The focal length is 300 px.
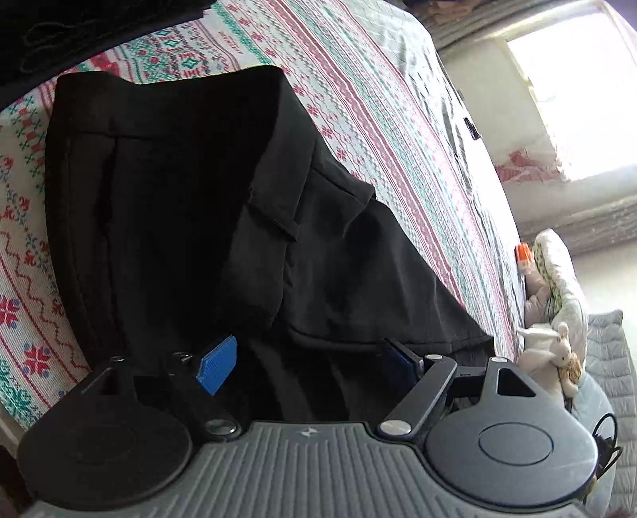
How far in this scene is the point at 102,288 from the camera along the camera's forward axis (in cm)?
11.3

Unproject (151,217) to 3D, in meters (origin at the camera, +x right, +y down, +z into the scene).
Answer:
(-0.083, -0.029, 0.138)

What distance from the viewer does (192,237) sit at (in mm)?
151

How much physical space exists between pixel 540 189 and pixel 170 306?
102.63 inches

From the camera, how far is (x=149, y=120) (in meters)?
0.137

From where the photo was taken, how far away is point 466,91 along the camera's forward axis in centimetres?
177.9

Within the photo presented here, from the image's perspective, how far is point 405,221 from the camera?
0.339 metres

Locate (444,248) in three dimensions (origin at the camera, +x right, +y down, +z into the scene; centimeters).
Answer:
(20.3, -3.7, 41.7)

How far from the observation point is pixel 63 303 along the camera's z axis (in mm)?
102

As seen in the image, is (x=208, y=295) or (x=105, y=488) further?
(x=208, y=295)

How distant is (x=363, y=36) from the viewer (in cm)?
45.5

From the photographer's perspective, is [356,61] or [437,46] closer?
[356,61]

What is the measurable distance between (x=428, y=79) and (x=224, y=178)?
3.020ft

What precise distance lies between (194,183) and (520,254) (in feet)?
4.504

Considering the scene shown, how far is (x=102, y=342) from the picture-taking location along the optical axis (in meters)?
0.108

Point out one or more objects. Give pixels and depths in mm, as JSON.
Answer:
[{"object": "stuffed white toy", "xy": [551, 351], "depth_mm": 694}]

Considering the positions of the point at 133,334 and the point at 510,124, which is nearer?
the point at 133,334

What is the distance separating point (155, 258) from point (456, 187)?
1.935ft
